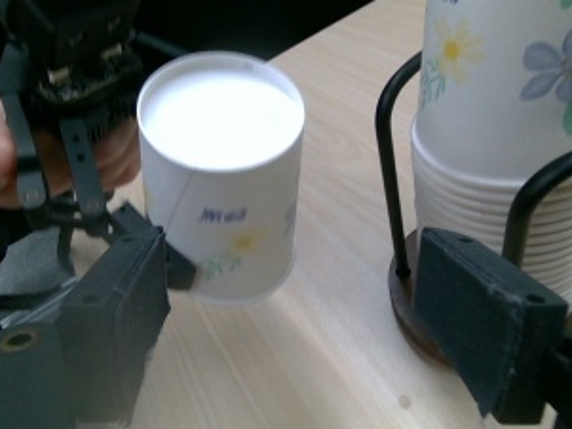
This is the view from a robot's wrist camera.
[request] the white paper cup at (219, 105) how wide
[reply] I'd estimate 2.0in.
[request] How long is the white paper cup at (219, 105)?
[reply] Looks like 3.7in.
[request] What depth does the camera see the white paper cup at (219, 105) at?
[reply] Somewhere near 5.3in.
